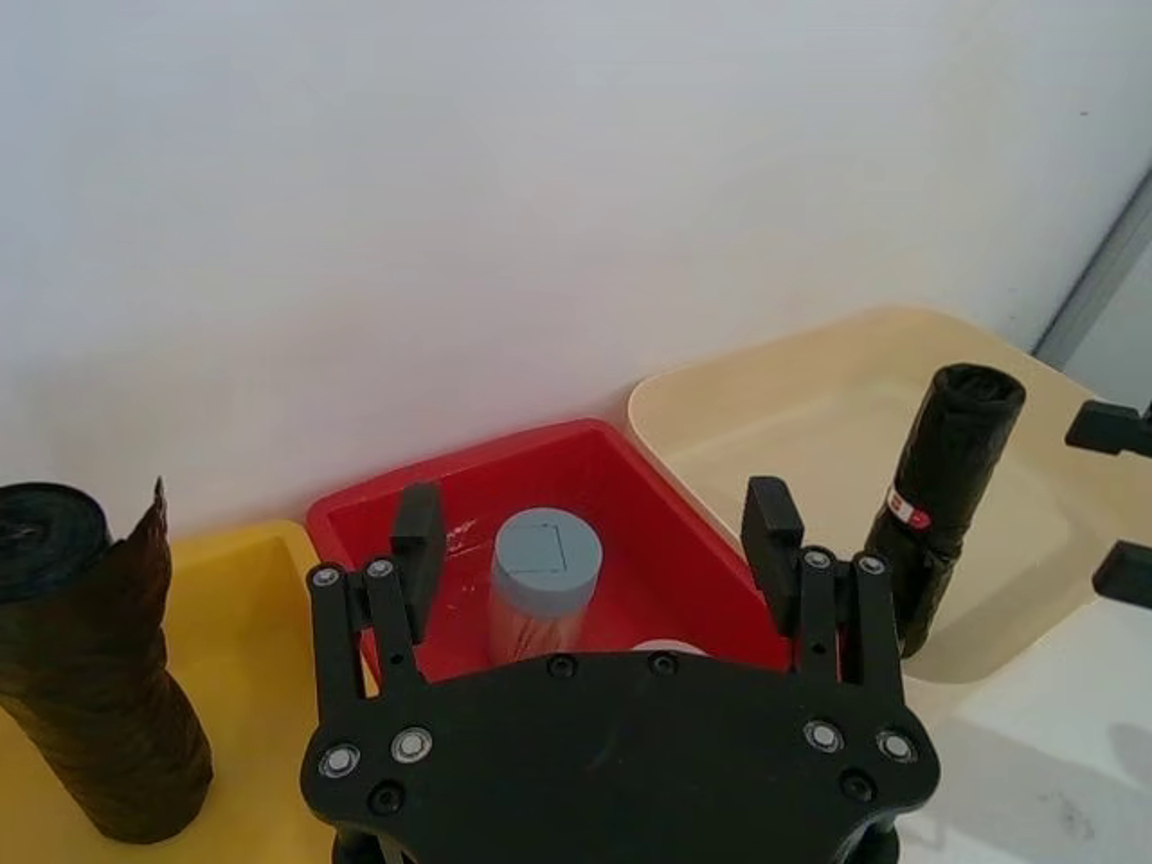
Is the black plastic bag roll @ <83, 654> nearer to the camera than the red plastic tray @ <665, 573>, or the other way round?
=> the black plastic bag roll
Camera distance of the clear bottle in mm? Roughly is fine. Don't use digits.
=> three hundred nineteen millimetres
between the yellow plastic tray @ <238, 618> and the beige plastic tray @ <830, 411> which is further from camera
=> the beige plastic tray
